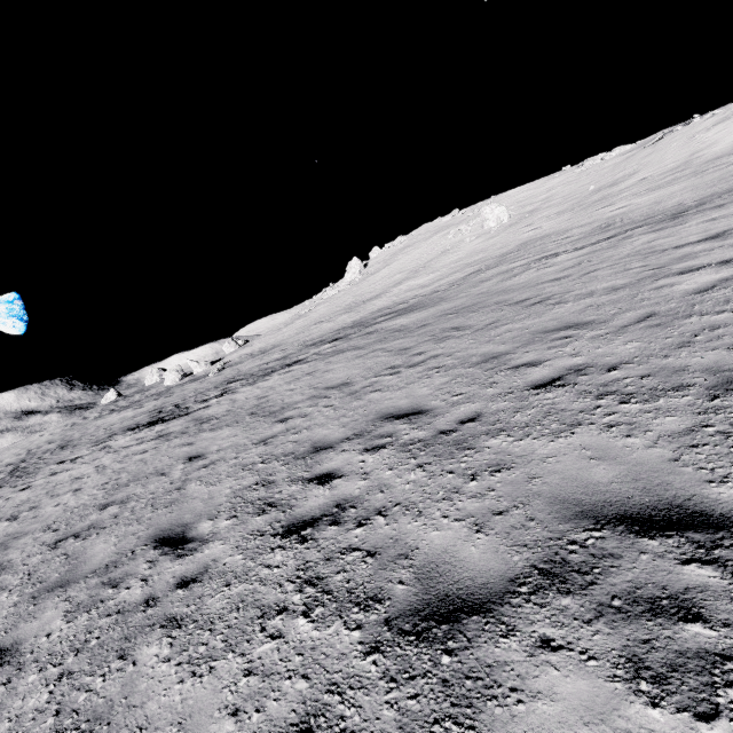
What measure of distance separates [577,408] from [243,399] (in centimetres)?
1221

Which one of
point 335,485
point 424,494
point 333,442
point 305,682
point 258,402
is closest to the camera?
point 305,682

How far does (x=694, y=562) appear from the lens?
7.65ft

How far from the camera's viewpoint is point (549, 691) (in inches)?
77.9

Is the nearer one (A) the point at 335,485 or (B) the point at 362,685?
(B) the point at 362,685

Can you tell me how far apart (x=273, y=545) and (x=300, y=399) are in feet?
21.5

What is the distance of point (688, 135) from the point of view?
98.2 feet

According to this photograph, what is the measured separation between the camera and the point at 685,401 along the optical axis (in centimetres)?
394

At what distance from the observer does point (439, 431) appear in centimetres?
543

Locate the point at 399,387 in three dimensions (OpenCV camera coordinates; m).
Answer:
(0.73, 0.47, 8.18)

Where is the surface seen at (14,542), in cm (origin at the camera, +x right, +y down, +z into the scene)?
(-766, 382, 797)

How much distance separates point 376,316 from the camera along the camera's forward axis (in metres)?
24.3

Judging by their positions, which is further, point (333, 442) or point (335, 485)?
point (333, 442)

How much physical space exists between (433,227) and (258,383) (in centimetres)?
4629

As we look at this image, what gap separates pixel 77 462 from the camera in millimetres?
15227

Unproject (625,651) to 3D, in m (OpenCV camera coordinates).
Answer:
(1.43, 1.57, 2.02)

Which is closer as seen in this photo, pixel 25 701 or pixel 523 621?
pixel 523 621

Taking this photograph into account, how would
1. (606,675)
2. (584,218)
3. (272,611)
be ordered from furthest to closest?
(584,218) > (272,611) > (606,675)

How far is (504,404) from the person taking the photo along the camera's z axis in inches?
215

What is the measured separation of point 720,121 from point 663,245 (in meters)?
29.0

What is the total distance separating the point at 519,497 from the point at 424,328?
10.6 m

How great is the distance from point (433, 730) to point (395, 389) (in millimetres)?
6296

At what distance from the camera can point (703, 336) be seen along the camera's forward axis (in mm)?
5164
